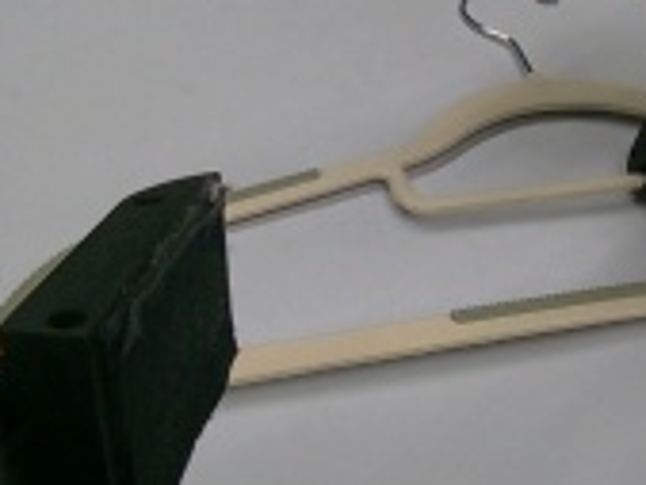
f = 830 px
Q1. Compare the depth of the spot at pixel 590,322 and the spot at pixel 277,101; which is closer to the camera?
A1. The spot at pixel 590,322.

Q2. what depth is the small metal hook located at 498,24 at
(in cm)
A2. 38.1 cm.

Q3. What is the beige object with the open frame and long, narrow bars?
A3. It is a clothes hanger.

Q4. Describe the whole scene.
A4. A beige clothes hanger with a shiny metal hook lies on a plain, pale surface. A dark, blocky gripper finger covers part of it on the left, and another dark piece shows at the right edge. No clothing is in view.

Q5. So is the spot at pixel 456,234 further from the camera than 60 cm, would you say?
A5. No.

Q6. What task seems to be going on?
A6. The gripper seems to be reaching for or picking up a clothes hanger.

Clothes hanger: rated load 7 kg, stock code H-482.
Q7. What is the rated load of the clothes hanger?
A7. The clothes hanger's rated load is 7 kg.

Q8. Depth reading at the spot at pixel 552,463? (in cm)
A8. 23.0 cm.

